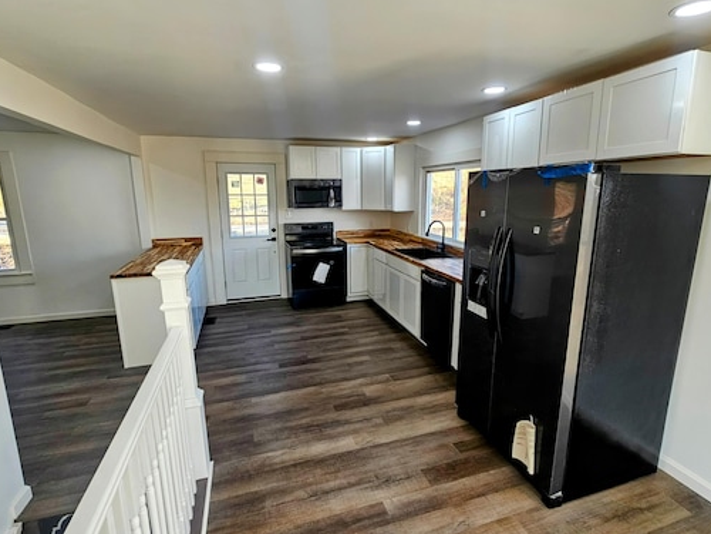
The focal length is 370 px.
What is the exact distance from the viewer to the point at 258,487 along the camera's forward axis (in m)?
2.10

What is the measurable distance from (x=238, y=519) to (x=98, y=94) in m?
2.94

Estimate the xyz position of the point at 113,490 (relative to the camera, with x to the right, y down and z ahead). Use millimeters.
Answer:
(-550, 507, 873)

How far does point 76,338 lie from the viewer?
4262 millimetres

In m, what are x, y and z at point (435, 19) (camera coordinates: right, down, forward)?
(0.34, -1.04, 1.53)

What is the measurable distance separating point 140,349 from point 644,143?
4124 millimetres

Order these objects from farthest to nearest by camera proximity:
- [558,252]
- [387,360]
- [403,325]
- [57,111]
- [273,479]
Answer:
[403,325] → [387,360] → [57,111] → [273,479] → [558,252]

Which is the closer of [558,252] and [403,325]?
[558,252]

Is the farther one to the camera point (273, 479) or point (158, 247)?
point (158, 247)

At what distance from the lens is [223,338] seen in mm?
4141

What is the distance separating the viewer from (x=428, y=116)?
3.52 m

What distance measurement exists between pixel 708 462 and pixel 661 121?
180 cm

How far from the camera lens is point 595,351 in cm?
180

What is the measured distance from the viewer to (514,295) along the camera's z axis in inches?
81.9

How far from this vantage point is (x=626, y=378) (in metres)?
1.91

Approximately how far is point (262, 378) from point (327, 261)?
205 cm

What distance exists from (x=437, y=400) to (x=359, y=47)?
246 centimetres

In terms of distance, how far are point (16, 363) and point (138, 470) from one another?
3679 mm

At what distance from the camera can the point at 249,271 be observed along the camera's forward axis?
5.42 m

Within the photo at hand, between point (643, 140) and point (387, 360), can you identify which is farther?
point (387, 360)

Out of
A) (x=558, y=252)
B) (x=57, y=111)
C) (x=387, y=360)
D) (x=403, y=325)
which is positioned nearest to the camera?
(x=558, y=252)

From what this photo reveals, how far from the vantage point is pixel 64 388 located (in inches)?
128

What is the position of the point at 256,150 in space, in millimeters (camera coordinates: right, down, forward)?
(-1344, -1600, 5104)
